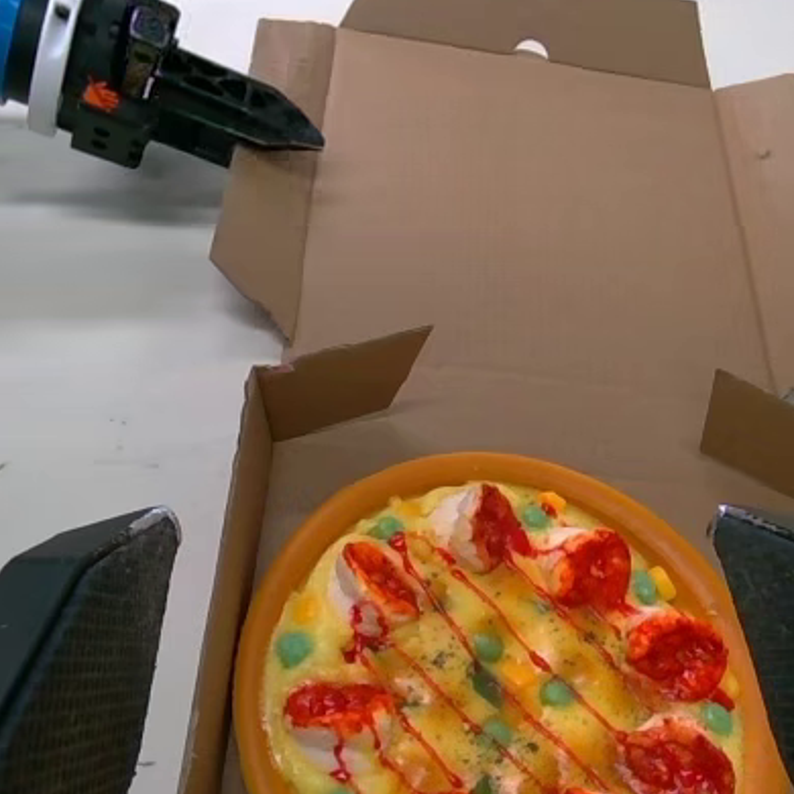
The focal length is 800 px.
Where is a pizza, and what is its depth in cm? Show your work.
Pixel: (501, 717)
Opposite edges: (259, 709), (740, 709)
Span in the image = 740 - 259 = 481 px
Actual span: about 14.7 cm
Distance = focal length * actual span / span in the image = 800 * 14.7 / 481 = 24.4 cm
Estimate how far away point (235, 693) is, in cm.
23.9
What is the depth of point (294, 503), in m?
0.290
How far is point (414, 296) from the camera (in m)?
0.350
